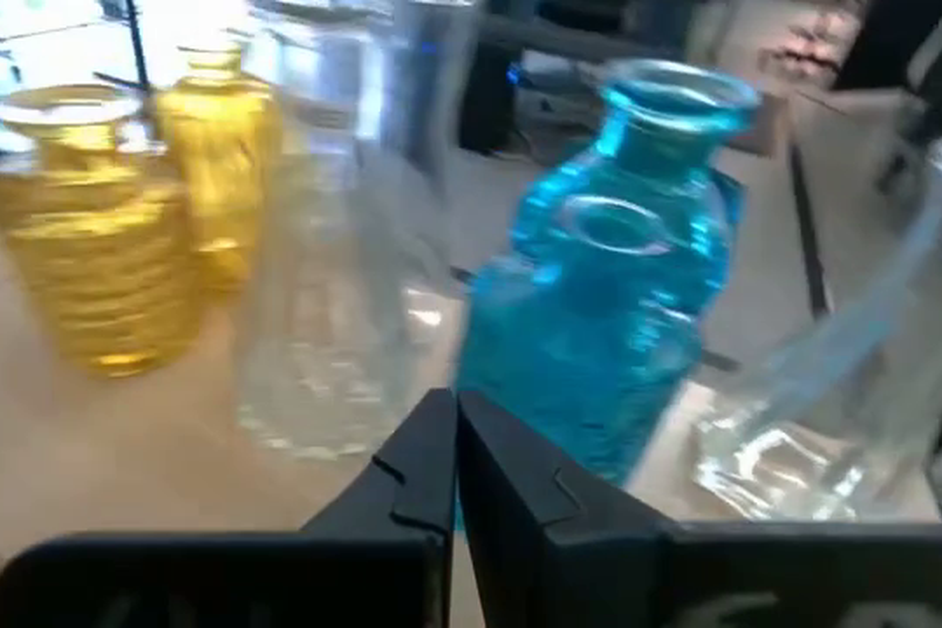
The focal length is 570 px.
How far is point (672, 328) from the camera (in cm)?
14.5
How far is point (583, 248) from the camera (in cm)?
14.2
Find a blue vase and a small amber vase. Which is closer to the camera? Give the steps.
Blue vase: at (593, 297), depth ≈ 14.7 cm
Small amber vase: at (86, 203), depth ≈ 18.9 cm
Comparison: 14.7 < 18.9
Answer: blue vase
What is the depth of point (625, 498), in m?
0.064
